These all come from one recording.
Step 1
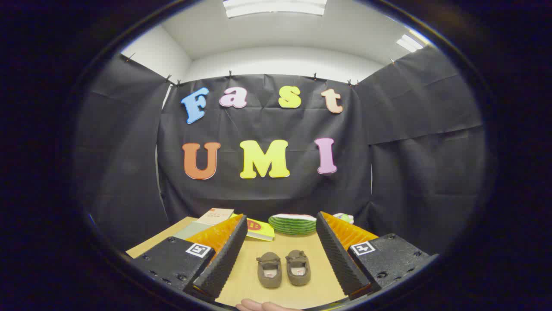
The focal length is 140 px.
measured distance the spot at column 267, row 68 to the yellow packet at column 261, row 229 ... 167.9 centimetres
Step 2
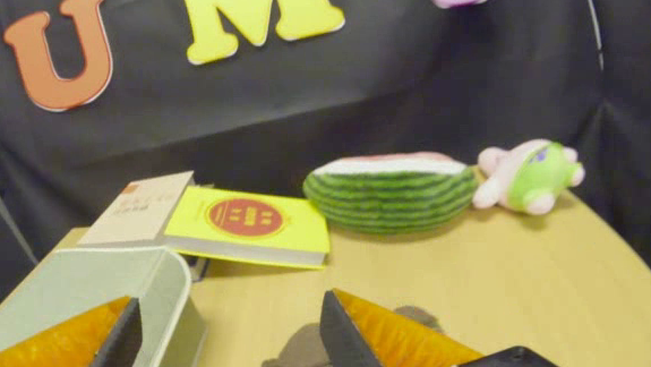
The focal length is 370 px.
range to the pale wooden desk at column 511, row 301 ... 40.7 centimetres
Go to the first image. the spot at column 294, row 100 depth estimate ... 110.6 centimetres
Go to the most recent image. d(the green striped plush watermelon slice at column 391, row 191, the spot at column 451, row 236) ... 15.0 centimetres
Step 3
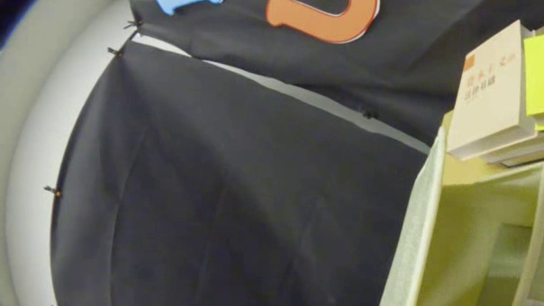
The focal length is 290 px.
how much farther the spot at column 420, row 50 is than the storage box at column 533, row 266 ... 50.4 centimetres
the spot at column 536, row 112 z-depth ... 22.7 centimetres
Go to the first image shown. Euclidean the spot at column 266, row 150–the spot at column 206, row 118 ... 61.2 centimetres
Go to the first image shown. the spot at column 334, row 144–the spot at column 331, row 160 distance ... 14.8 centimetres
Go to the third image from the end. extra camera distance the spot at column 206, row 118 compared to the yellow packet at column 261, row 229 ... 33.2 centimetres
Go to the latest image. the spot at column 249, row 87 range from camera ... 109.2 centimetres
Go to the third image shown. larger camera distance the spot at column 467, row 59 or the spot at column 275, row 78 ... The spot at column 275, row 78
